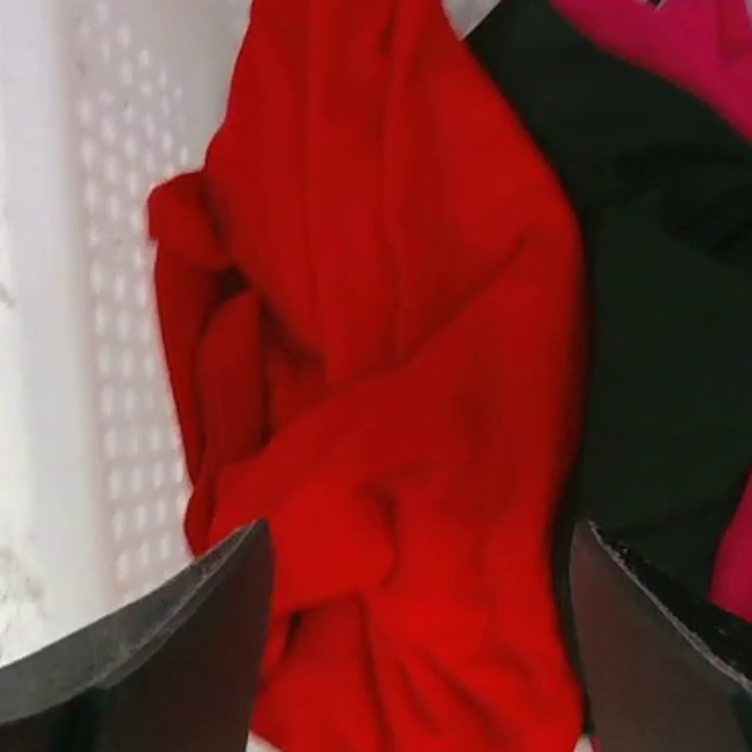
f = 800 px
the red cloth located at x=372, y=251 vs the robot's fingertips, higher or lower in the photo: higher
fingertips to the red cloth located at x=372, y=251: 118mm
